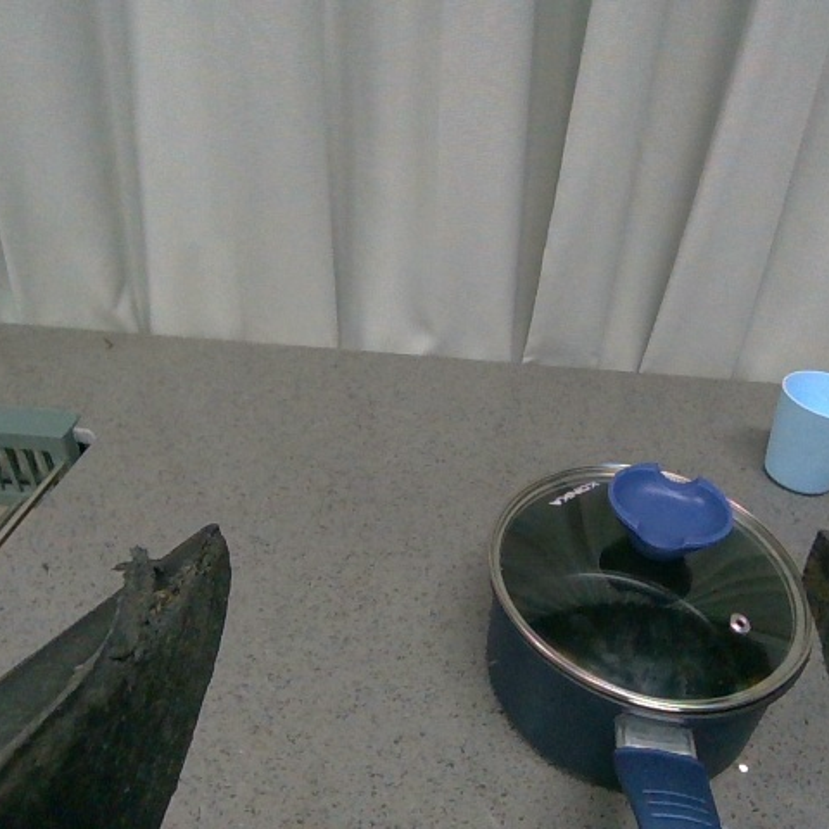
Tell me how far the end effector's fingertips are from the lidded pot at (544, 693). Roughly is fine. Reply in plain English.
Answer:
Around 26 cm to the lidded pot at (544, 693).
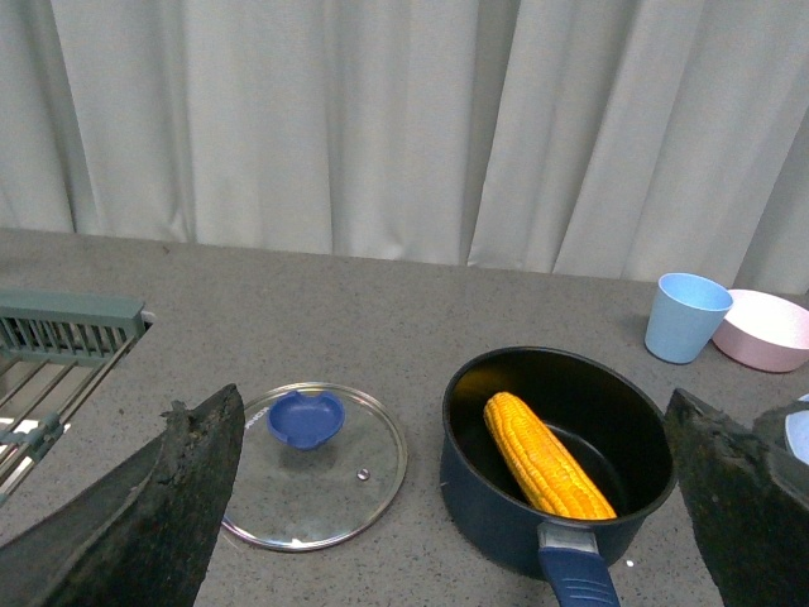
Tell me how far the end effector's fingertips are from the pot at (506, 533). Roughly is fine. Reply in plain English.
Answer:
Around 27 cm to the pot at (506, 533).
